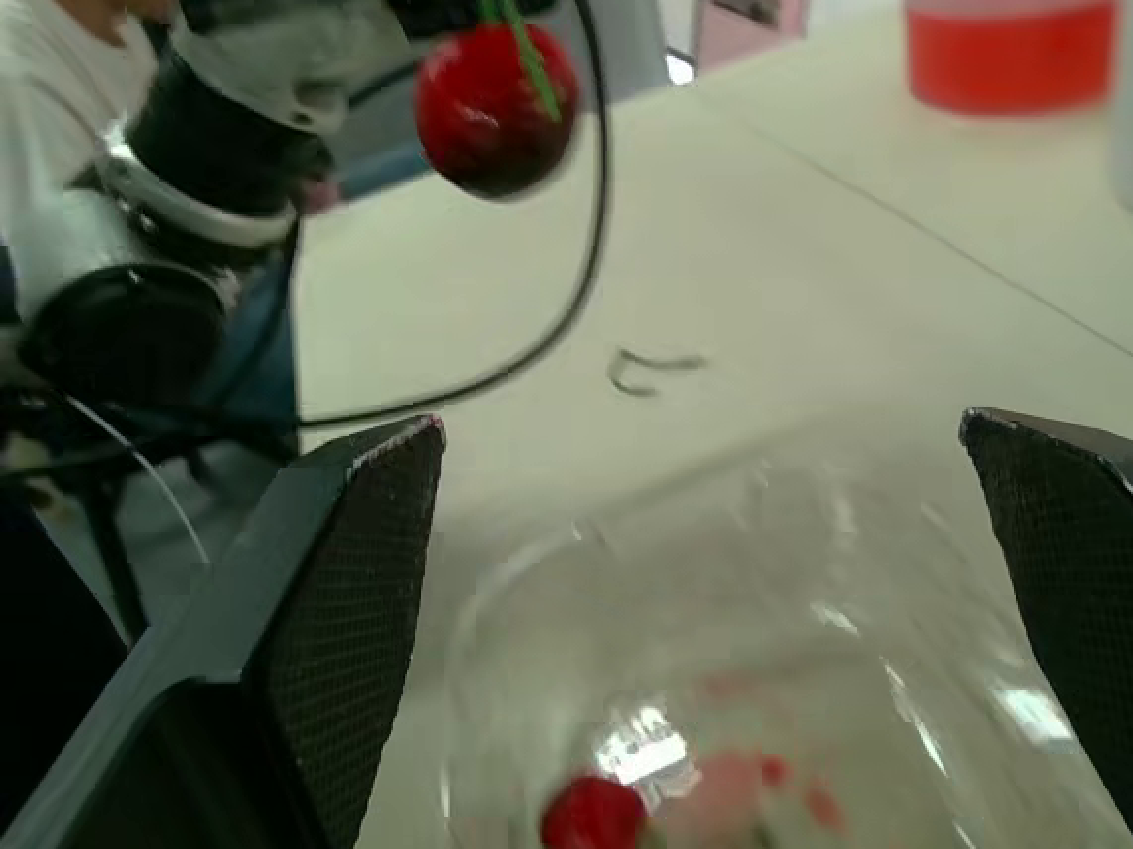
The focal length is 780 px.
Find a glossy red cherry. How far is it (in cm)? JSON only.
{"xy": [491, 135], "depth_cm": 14.8}
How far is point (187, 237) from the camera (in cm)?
28.3
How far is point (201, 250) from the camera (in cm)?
28.8
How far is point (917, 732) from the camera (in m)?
0.25
